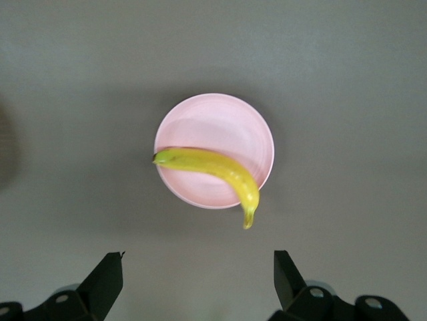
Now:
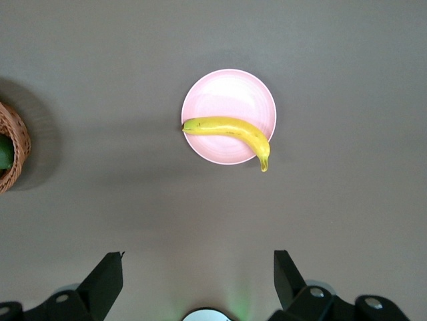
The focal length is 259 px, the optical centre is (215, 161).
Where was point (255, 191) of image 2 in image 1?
[238, 240]
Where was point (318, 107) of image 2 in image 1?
[331, 153]
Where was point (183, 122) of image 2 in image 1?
[155, 151]
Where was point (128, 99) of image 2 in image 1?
[96, 113]
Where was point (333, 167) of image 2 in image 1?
[340, 227]
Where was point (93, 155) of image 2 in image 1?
[53, 171]
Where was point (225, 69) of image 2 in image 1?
[215, 93]
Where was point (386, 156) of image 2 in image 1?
[411, 225]
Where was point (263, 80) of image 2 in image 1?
[264, 111]
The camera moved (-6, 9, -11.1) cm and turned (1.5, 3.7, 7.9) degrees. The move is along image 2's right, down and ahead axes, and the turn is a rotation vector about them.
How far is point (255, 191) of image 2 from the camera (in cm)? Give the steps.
In image 1: (238, 240)
Lens distortion: small
With the camera's turn undone = (238, 240) rotated by (-1.5, -3.7, -7.9) degrees = (233, 244)
Disparity in y = 244 - 191 = 53 px
Pixels from centre = 244 - 161 = 83 px
Depth = (focal length × move down - pixels from centre × move ahead) / disparity = (259 × 9 - 83 × (-11.1)) / 53 = (2331 - (-921.3)) / 53 = 3252.3 / 53 = 61.4 cm
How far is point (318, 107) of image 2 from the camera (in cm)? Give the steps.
In image 1: (331, 153)
Lens distortion: small
With the camera's turn undone = (331, 153) rotated by (-1.5, -3.7, -7.9) degrees = (310, 146)
Disparity in y = 146 - 107 = 39 px
Pixels from centre = 146 - 161 = -15 px
Depth = (focal length × move down - pixels from centre × move ahead) / disparity = (259 × 9 - (-15) × (-11.1)) / 39 = (2331 - 166.5) / 39 = 2164.5 / 39 = 55.5 cm
